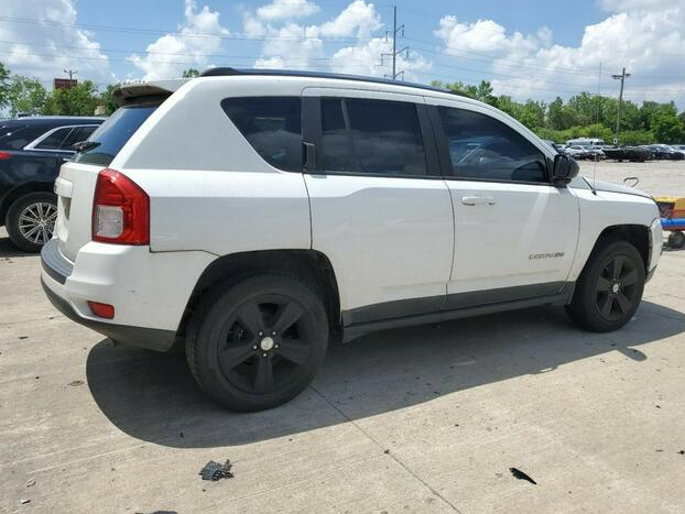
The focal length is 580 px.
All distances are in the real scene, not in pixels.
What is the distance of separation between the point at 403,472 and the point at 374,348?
1749mm

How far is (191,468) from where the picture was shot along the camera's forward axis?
2.87 m

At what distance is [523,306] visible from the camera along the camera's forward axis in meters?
4.51

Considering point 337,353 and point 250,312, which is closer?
point 250,312

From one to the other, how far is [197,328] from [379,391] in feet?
4.29

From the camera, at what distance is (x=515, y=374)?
4.11 m

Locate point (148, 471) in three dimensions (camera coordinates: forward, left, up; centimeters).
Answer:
(283, 95, -105)

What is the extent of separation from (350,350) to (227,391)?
1.43 meters

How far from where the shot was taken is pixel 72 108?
76565mm

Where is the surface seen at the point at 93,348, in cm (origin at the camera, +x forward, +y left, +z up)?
(438, 189, -69)

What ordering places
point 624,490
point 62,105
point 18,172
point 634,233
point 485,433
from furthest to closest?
point 62,105
point 18,172
point 634,233
point 485,433
point 624,490

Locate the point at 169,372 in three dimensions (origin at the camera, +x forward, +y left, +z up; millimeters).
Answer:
(3983, 1197, -798)

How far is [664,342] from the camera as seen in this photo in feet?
15.9

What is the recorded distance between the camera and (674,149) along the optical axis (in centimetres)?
6468

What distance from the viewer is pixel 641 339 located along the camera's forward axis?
16.1ft

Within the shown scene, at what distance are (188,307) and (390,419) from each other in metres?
1.34

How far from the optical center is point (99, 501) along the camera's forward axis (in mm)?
2594

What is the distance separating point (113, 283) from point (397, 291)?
5.72 feet

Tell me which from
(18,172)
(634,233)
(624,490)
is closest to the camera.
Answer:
(624,490)

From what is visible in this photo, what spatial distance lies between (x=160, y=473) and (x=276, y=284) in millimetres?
1153

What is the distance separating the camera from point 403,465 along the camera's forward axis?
2939 millimetres

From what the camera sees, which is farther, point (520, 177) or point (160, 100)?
point (520, 177)

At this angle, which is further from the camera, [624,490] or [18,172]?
[18,172]
